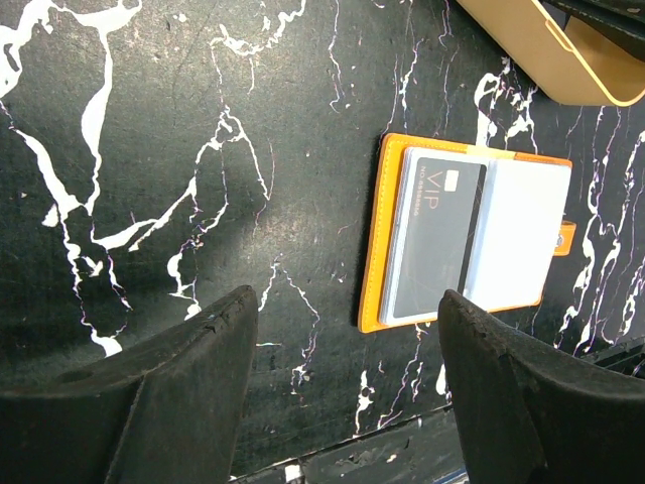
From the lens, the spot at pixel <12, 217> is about 15 centimetres away.
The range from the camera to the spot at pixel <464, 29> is 22 centimetres.
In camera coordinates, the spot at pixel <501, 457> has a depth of 8 centimetres.
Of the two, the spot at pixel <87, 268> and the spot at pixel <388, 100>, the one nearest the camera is the spot at pixel <87, 268>.
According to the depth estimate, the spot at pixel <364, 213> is 22 centimetres from the camera.
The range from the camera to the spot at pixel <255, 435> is 22 centimetres.
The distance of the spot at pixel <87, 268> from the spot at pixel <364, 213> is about 12 centimetres.
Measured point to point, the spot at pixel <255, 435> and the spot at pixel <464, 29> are 23 centimetres apart.
